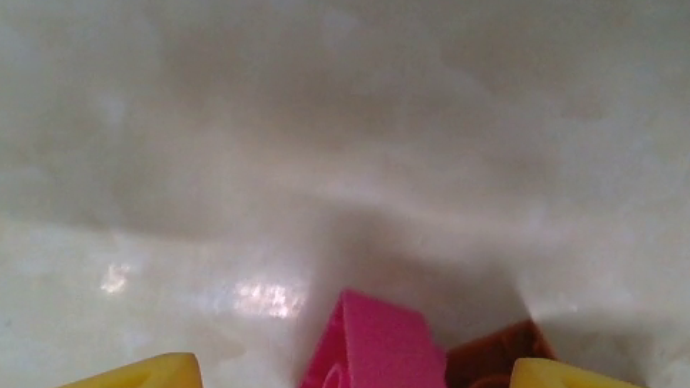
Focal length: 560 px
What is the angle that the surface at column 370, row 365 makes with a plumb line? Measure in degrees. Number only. 0
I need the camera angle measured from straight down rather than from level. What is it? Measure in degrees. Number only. 23
